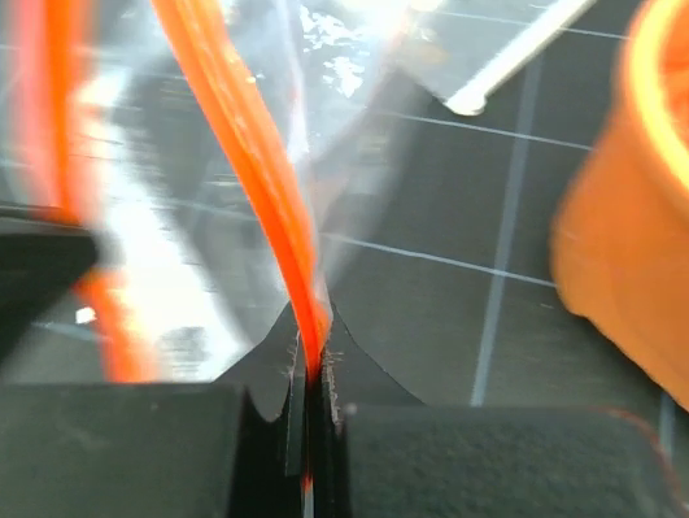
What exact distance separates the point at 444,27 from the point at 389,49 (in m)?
0.047

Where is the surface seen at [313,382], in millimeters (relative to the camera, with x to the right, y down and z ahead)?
(-6, 25, 103)

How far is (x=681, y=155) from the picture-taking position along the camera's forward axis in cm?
16.7

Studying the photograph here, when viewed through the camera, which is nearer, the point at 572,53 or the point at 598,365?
the point at 598,365

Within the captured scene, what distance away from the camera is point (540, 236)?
1.120ft

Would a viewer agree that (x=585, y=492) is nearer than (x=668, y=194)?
Yes

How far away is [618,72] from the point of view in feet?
1.270

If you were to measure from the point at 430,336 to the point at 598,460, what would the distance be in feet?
0.957

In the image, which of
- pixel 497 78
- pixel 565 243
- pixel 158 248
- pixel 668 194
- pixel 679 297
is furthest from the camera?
pixel 497 78

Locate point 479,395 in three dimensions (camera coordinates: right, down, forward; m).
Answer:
(0.080, 0.081, 0.305)

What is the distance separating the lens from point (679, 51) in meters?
0.257

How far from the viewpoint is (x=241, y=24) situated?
42.1 centimetres

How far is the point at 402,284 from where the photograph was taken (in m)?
0.333

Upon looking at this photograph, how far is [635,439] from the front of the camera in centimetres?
3.3

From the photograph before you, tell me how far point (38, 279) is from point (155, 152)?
27.0cm

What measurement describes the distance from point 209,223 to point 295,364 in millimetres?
278

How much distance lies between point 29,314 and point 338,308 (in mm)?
208

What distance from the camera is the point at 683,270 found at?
0.195 metres

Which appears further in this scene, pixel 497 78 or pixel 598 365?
pixel 497 78

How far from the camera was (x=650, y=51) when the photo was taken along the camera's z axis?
0.183m

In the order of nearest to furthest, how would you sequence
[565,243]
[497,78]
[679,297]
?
[679,297] < [565,243] < [497,78]

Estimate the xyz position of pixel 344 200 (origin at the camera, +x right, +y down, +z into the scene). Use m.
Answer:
(0.000, -0.041, 0.358)

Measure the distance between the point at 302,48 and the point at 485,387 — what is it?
11.45 inches
